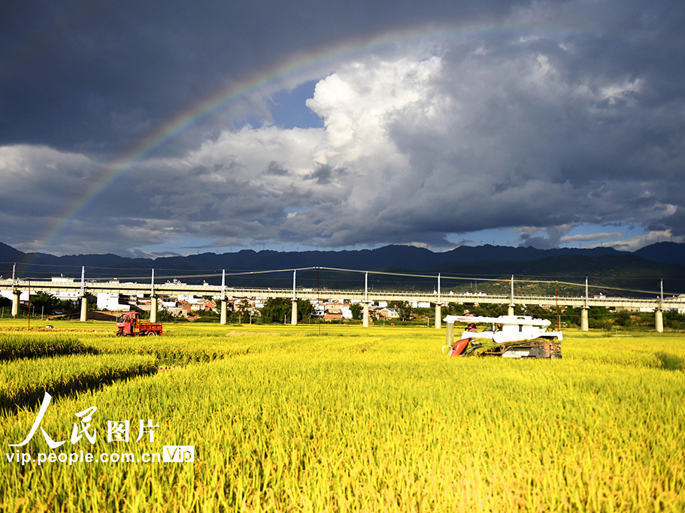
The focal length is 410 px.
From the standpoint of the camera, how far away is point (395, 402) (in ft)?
28.8

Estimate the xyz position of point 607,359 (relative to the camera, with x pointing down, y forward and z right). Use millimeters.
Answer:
(5536, 21920, 14106)

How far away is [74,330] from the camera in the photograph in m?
48.8

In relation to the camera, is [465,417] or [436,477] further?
[465,417]

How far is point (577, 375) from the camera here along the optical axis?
1315cm

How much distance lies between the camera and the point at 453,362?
1722 cm

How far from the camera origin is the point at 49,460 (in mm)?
5413

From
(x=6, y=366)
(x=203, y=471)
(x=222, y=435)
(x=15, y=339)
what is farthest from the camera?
(x=15, y=339)

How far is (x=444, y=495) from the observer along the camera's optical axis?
462 centimetres

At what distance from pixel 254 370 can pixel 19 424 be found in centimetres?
803

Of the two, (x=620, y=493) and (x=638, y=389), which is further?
(x=638, y=389)

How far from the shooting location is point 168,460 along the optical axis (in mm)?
5481

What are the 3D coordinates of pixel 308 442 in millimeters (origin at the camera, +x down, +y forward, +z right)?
(2929, 6377, -533)

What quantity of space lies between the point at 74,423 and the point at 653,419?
34.8ft

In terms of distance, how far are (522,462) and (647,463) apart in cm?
178

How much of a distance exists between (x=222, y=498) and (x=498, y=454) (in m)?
3.83

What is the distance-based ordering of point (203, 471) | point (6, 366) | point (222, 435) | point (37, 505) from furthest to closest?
point (6, 366)
point (222, 435)
point (203, 471)
point (37, 505)

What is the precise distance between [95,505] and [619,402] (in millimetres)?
10441

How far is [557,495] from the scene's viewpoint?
182 inches

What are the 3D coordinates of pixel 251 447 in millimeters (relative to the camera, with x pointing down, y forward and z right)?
(2807, 5931, -1333)

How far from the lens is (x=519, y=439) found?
21.9 feet

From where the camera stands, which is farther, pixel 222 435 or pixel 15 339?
pixel 15 339

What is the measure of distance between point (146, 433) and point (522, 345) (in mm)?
17707
